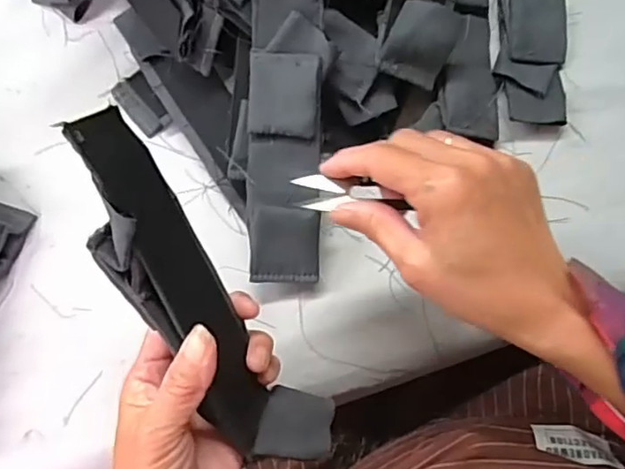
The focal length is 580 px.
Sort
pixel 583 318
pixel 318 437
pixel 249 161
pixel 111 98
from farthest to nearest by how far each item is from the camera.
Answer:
pixel 111 98
pixel 249 161
pixel 318 437
pixel 583 318

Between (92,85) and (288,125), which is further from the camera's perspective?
(92,85)

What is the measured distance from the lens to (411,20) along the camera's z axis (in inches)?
14.89

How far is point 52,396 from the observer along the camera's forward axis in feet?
1.38

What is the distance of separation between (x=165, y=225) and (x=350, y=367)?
17.6cm

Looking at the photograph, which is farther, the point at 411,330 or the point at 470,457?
the point at 411,330

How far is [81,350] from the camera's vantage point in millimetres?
425

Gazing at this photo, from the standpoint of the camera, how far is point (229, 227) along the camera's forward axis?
42.5 cm

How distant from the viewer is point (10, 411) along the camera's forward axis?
1.372 ft

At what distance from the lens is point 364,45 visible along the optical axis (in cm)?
39.5

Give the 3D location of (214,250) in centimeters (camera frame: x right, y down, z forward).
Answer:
(-6.4, 1.1, 40.5)

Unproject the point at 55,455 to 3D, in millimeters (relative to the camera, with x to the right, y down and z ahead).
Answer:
(-171, 150, 418)

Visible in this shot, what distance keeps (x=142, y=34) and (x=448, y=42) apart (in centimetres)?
22.2

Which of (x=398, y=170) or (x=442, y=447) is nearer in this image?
(x=398, y=170)

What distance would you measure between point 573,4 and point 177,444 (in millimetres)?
406

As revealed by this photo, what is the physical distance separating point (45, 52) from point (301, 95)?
0.22 meters

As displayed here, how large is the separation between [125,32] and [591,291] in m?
0.37

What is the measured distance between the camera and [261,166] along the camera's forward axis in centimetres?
39.0

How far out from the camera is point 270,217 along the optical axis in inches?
15.16

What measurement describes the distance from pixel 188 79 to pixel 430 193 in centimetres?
24.7

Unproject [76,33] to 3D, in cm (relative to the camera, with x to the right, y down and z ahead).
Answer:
(-17.6, -15.4, 46.9)

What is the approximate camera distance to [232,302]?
0.33m

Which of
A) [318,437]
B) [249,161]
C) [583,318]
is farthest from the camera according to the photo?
[249,161]
